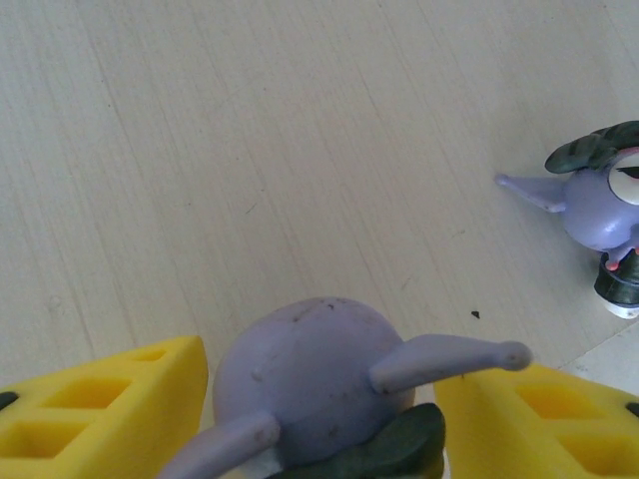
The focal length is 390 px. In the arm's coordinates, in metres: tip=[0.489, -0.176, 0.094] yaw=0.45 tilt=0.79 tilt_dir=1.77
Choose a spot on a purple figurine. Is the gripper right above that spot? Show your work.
Purple figurine: at (595, 202)
Going straight down, the gripper lands at: (322, 359)
Gap right in the image ≈ 0.080 m
Gap up in the image ≈ 0.044 m
Image right, in the arm's axes = (cos(yaw), sin(yaw)) = (cos(0.45), sin(0.45)) = (0.900, 0.435)
Image up, in the arm's axes = (-sin(yaw), cos(yaw)) = (-0.435, 0.900)
Move = gap right × image right + gap up × image up = 0.080 × (0.900, 0.435) + 0.044 × (-0.435, 0.900) = (0.053, 0.074) m
Goal = tip + move = (0.489, -0.176) + (0.053, 0.074) = (0.542, -0.102) m
Length of the move = √(0.053² + 0.074²) = 0.091 m
Lined up (within 0.02 m)? 0.091 ≥ 0.02, so no
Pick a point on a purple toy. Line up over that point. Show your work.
Purple toy: at (322, 371)
Going straight down, the gripper lands at: (322, 359)
Gap right in the image ≈ -0.009 m
Gap up in the image ≈ 0.000 m
Image right, in the arm's axes = (cos(yaw), sin(yaw)) = (cos(0.45), sin(0.45)) = (0.900, 0.435)
Image up, in the arm's axes = (-sin(yaw), cos(yaw)) = (-0.435, 0.900)
Move = gap right × image right + gap up × image up = -0.009 × (0.900, 0.435) + 0.000 × (-0.435, 0.900) = (-0.008, -0.004) m
Goal = tip + move = (0.489, -0.176) + (-0.008, -0.004) = (0.481, -0.180) m
Length of the move = √((-0.008)² + (-0.004)²) = 0.009 m
Lined up before the move (within 0.02 m)? 0.009 < 0.02, so yes
